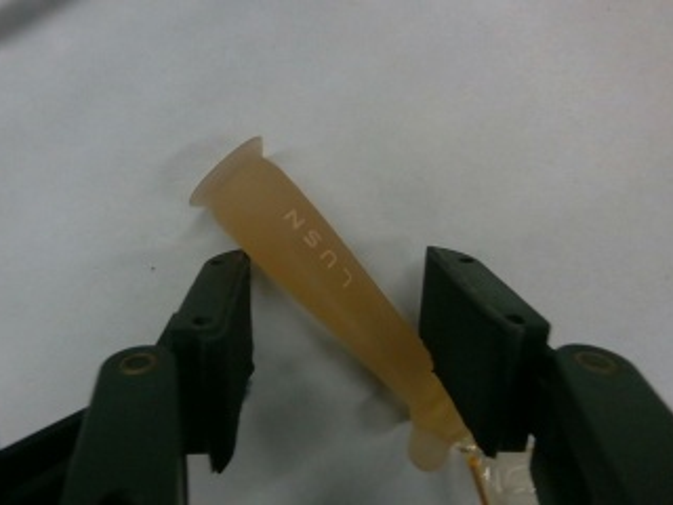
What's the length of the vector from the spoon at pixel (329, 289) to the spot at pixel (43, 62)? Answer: 87mm
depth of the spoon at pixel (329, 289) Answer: 87mm
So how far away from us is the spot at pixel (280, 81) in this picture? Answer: 109mm
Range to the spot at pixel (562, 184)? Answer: 117mm
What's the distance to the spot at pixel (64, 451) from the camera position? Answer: 59mm
